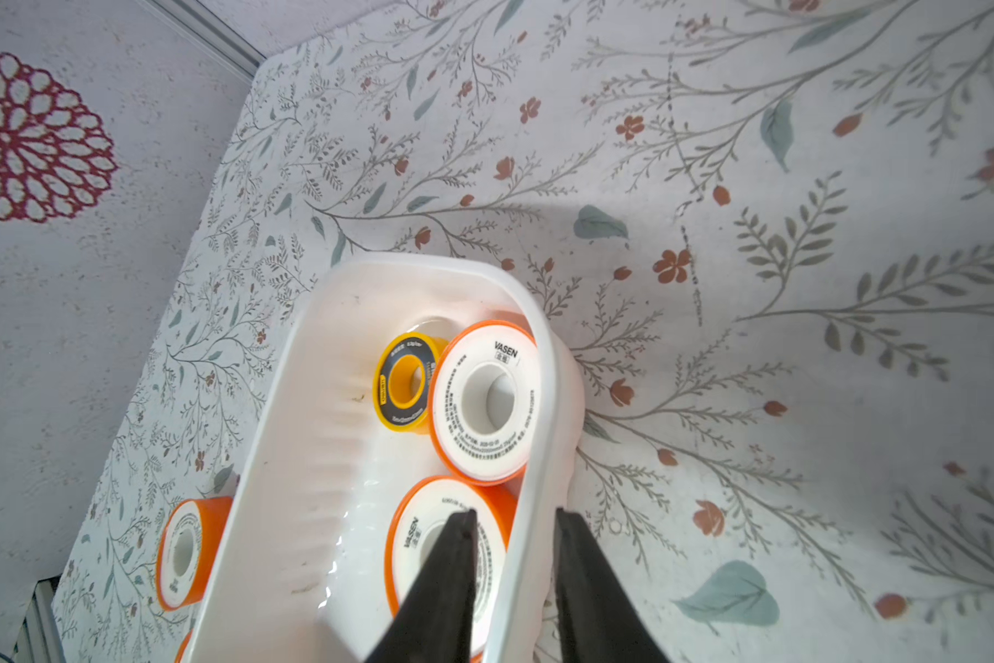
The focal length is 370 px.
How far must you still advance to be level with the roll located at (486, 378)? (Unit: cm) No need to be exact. 9 cm
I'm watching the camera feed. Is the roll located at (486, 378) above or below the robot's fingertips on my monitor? Above
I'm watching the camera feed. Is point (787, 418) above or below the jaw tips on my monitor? Above
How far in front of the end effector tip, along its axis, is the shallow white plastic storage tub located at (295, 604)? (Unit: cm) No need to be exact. 6 cm
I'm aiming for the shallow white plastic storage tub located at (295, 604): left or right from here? Left
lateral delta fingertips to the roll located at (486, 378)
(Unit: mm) 15 mm to the left
